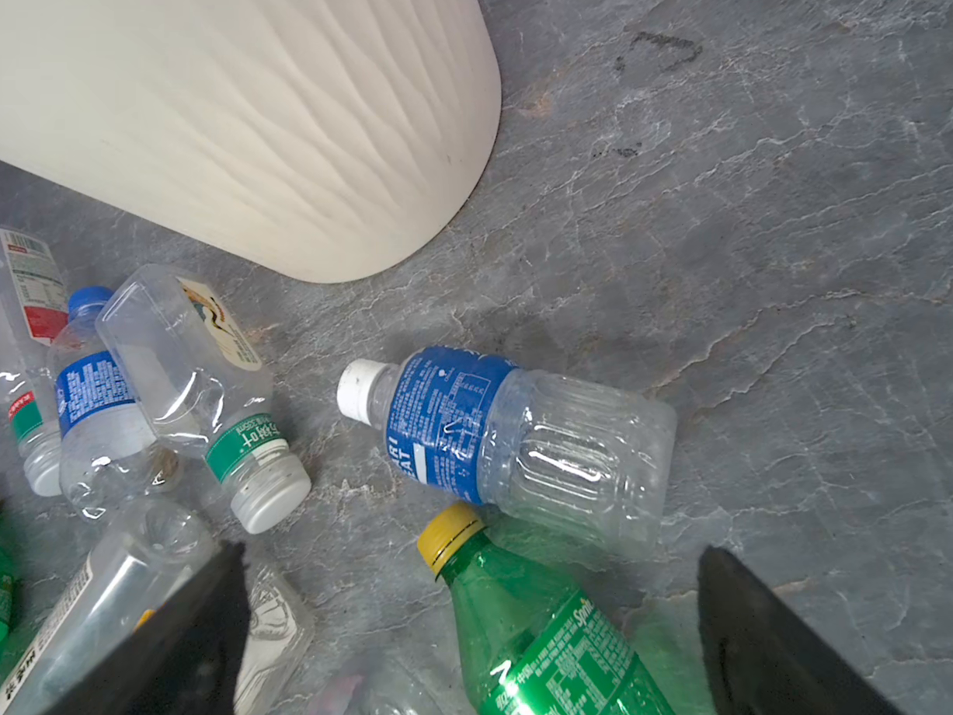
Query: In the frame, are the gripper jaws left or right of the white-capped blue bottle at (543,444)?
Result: left
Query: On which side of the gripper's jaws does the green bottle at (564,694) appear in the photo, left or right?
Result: right
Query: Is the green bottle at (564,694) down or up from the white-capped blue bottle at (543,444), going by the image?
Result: down
